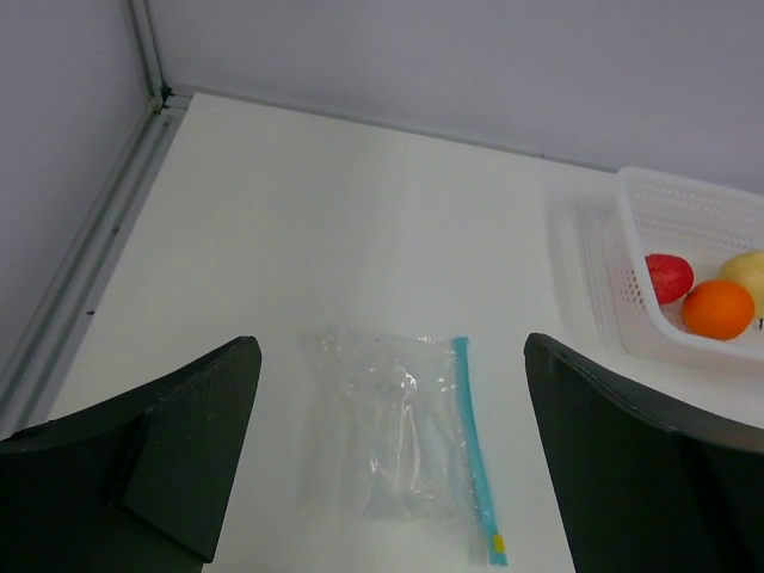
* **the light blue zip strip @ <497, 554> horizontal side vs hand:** Right
